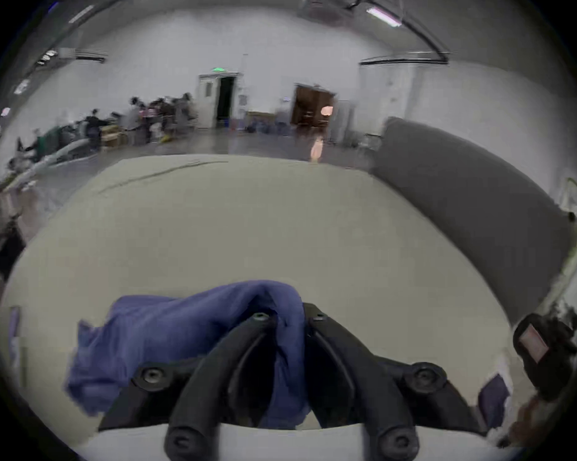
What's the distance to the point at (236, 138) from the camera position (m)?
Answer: 4.27 meters
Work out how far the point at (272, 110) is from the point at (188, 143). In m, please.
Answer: 3.62 meters
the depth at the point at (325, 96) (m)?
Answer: 5.82 meters
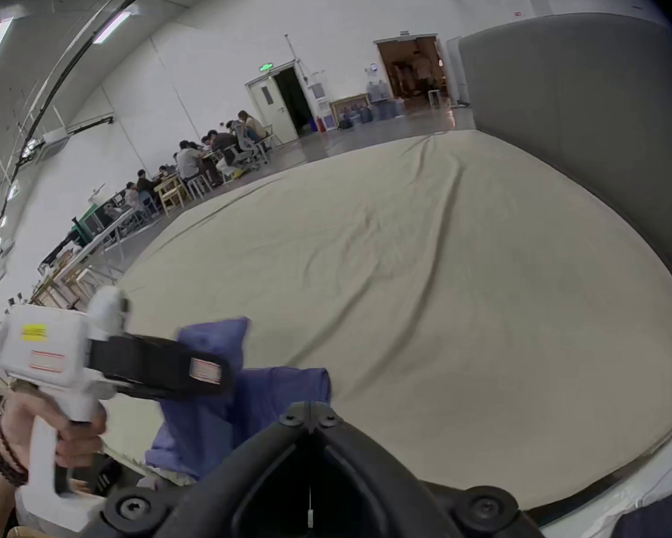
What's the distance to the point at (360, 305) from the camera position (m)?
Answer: 0.41 meters
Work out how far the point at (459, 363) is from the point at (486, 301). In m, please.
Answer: 0.12 meters
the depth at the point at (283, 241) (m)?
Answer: 0.68 meters
